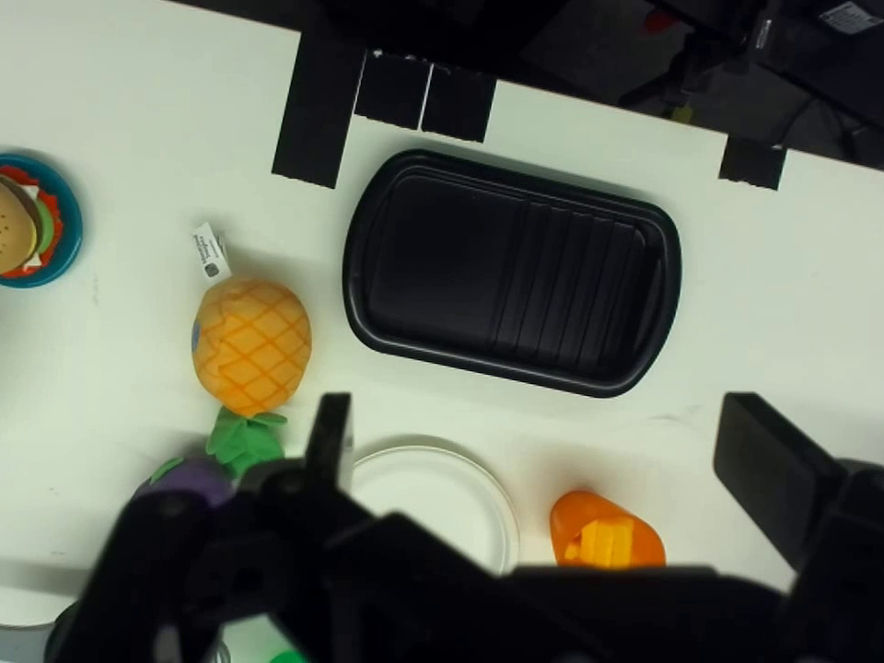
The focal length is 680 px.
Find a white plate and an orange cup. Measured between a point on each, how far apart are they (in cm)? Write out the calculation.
White plate: at (442, 494), depth ≈ 56.3 cm
Orange cup: at (575, 512), depth ≈ 53.2 cm
Offset across the image ≈ 10.2 cm
Depth offset = 56.3 − 53.2 = 3.1 cm
Distance = √(offset across the image² + depth offset²) = √(10.2² + 3.1²) = 10.7 cm
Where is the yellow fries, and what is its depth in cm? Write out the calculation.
Position in the image: (607, 543)
Edges: (549, 529), (654, 529)
Span in the image = 654 − 549 = 105 px
Actual span ≈ 7.9 cm
Distance = focal length × actual span ÷ span in the image = 680 × 7.9 ÷ 105 = 51.2 cm
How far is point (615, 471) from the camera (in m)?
0.57
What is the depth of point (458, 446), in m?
0.56
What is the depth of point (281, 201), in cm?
52.2
